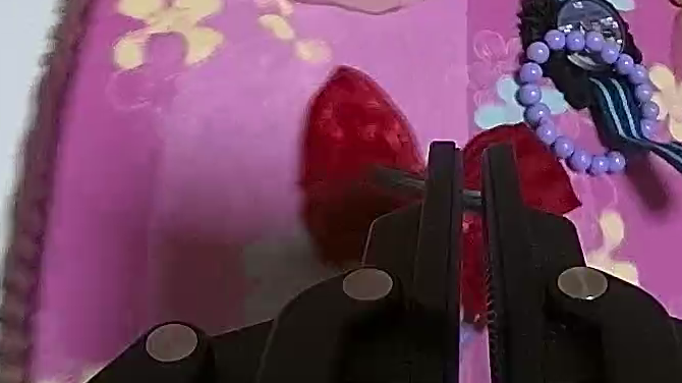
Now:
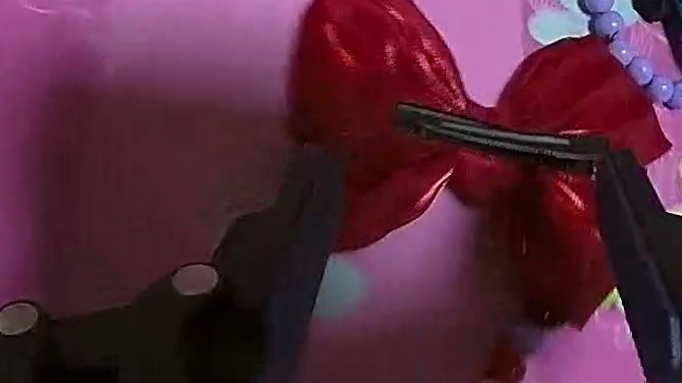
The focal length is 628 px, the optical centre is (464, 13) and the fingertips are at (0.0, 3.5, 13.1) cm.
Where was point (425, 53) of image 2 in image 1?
[395, 132]
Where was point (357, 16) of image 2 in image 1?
[347, 105]
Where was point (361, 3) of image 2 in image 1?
[351, 96]
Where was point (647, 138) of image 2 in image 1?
[560, 196]
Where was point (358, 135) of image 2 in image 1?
[341, 194]
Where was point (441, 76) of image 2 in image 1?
[405, 148]
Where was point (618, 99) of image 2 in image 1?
[538, 168]
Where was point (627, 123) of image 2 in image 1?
[544, 186]
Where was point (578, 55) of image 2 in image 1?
[510, 137]
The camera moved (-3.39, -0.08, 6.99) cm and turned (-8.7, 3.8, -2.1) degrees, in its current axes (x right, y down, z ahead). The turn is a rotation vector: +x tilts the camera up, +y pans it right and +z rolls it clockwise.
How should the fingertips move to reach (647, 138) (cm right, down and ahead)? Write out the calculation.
Match in image 1: (560, 196)
Lens distortion: small
With the camera's turn undone = (560, 196) rotated by (8.7, -3.8, 2.1) degrees = (511, 98)
Shift in x = 511 - 647 = -136 px
Pixels from centre = 511 - 464 = 47 px
Depth = (focal length * move right - pixels from centre * move ahead) / shift = (628 * (-3.39) - 47 * 6.99) / (-136) = (-2128.92 - 328.53) / (-136) = -2457.45 / (-136) = 18.1 cm
Right of the camera: about 5.5 cm
Down from the camera: about 3.7 cm
From the fingertips = (right, down, depth) - fingertips = (5.5, 3.7, 18.1) - (0.0, 3.5, 13.1) = (5.5, 0.2, 5.0) cm
Between the fingers? no
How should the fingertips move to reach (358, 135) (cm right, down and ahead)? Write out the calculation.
Match in image 1: (341, 194)
Lens distortion: too large to triangulate
Depth by eye: about 14.4 cm
Right of the camera = (x - centre x) * depth / focal length = (358 - 464) * 14.4 / 628 = -2.4 cm
Down from the camera = (y - centre y) * depth / focal length = (135 - 13) * 14.4 / 628 = 2.8 cm
From the fingertips = (right, down, depth) - fingertips = (-2.4, 2.8, 14.4) - (0.0, 3.5, 13.1) = (-2.4, -0.7, 1.3) cm
Between the fingers? maybe
